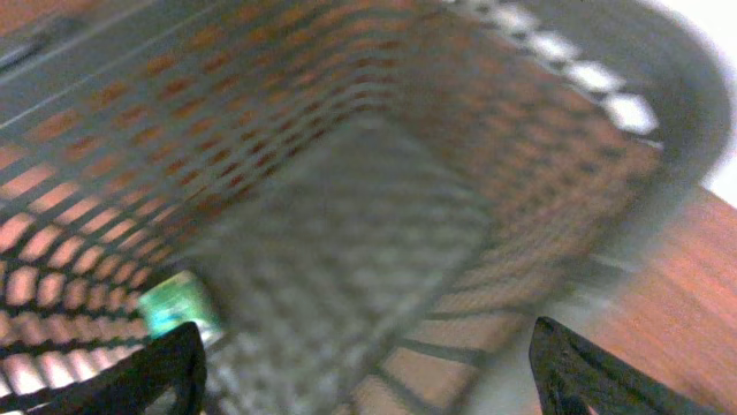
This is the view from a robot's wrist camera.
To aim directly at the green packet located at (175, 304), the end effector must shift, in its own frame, down.
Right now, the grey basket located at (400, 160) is 37 cm from the gripper tips.
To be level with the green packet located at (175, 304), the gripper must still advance 21 cm.
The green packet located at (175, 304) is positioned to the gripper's left.
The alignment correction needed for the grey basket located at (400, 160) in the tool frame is 4 cm to the right and 8 cm down.
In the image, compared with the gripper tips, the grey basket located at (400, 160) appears higher.
